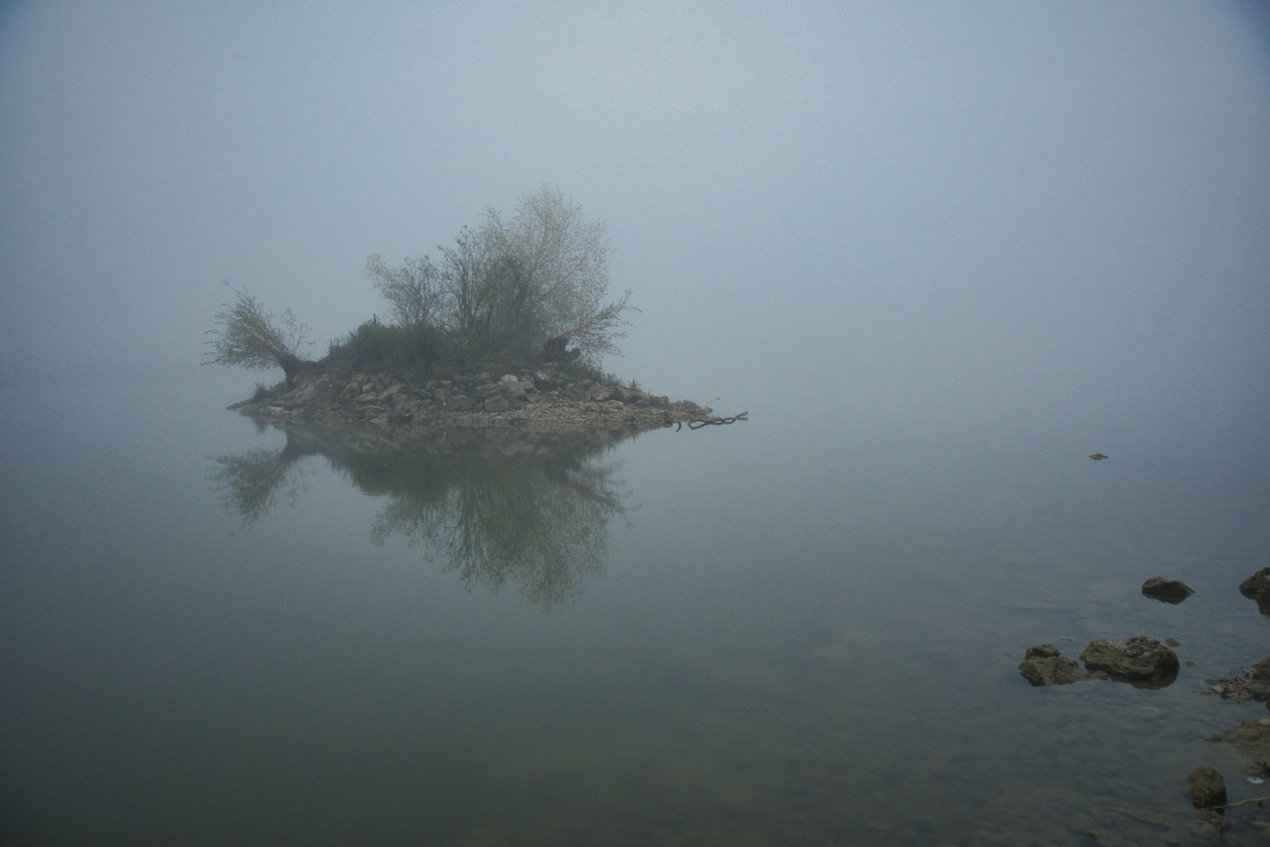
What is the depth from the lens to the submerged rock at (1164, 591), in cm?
517.6
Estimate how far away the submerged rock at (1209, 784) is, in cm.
277.1
